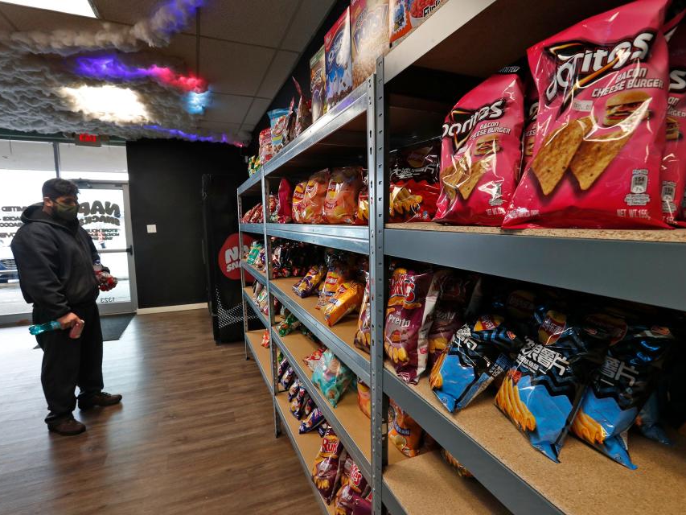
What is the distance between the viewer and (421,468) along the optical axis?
2.91 feet

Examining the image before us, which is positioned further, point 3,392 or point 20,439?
point 3,392

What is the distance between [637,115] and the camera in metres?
0.40

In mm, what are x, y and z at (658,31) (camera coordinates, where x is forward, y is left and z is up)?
(397, -395, 282)

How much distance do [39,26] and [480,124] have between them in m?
3.47

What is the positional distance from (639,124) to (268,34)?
285 cm

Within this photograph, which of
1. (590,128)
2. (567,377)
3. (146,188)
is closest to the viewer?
(590,128)

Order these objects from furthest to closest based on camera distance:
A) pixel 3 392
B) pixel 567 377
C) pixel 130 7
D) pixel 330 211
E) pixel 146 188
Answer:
pixel 146 188 → pixel 3 392 → pixel 130 7 → pixel 330 211 → pixel 567 377

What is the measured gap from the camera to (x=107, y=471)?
2.00m

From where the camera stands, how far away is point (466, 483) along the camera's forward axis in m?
0.81

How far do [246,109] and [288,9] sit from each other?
2.14 metres

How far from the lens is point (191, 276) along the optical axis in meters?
5.82

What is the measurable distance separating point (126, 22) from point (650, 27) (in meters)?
3.20

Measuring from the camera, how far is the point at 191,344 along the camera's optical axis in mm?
4085

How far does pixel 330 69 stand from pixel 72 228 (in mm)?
2472

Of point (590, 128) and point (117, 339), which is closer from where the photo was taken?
point (590, 128)

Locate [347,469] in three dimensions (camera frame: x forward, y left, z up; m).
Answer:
(1.45, -0.02, -0.95)

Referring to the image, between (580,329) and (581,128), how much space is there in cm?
34

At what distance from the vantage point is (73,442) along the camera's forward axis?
7.52 feet

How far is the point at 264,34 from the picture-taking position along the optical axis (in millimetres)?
2569

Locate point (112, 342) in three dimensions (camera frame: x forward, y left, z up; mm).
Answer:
(4210, 2936, -1085)

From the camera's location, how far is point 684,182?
0.41 m

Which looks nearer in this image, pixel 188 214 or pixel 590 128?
pixel 590 128
